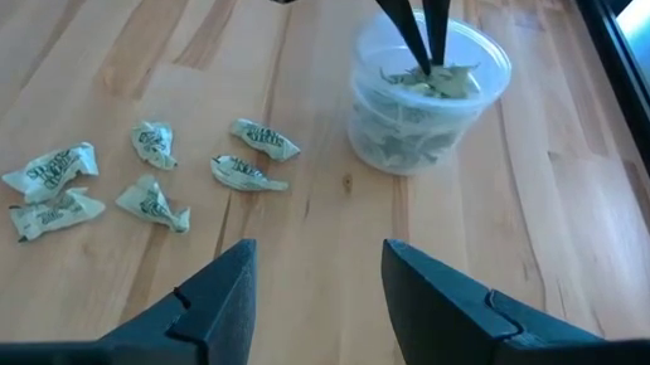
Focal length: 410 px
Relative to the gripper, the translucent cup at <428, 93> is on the right.
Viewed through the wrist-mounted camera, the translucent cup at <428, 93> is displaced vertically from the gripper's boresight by 0.023 metres up.
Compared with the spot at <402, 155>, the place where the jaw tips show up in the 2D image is lower.
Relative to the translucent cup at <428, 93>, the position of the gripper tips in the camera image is lower.
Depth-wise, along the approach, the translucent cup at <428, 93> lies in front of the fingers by 0.166 metres.
